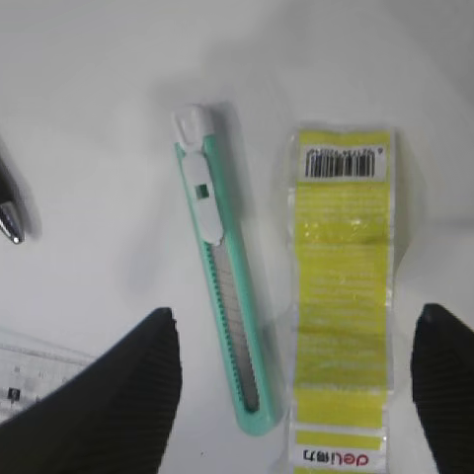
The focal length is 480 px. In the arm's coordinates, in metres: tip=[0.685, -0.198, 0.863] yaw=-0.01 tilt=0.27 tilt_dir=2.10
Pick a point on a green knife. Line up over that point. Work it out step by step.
Green knife: at (221, 272)
Going straight down, the gripper lands at: (311, 258)
Offset right in the image ~ -0.035 m
Offset up in the image ~ -0.007 m
Image right, in the arm's axes = (cos(yaw), sin(yaw)) = (cos(-0.01), sin(-0.01)) = (1.000, -0.010)
Image up, in the arm's axes = (-sin(yaw), cos(yaw)) = (0.010, 1.000)
Move = offset right * image right + offset up * image up = -0.035 * (1.000, -0.010) + (-0.007) * (0.010, 1.000) = (-0.035, -0.007) m
Goal = tip + move = (0.685, -0.198) + (-0.035, -0.007) = (0.650, -0.205) m
Length of the move = sqrt((-0.035)**2 + (-0.007)**2) = 0.036 m
Already lined up (within 0.02 m)? 0.036 >= 0.02, so no
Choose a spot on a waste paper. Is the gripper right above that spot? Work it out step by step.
Waste paper: at (342, 297)
Going straight down, the gripper lands at: (311, 258)
Offset right in the image ~ 0.011 m
Offset up in the image ~ -0.016 m
Image right, in the arm's axes = (cos(yaw), sin(yaw)) = (cos(-0.01), sin(-0.01)) = (1.000, -0.010)
Image up, in the arm's axes = (-sin(yaw), cos(yaw)) = (0.010, 1.000)
Move = offset right * image right + offset up * image up = 0.011 * (1.000, -0.010) + (-0.016) * (0.010, 1.000) = (0.011, -0.016) m
Goal = tip + move = (0.685, -0.198) + (0.011, -0.016) = (0.696, -0.214) m
Length of the move = sqrt(0.011**2 + (-0.016)**2) = 0.019 m
Lined up (within 0.02 m)? 0.019 < 0.02, so yes
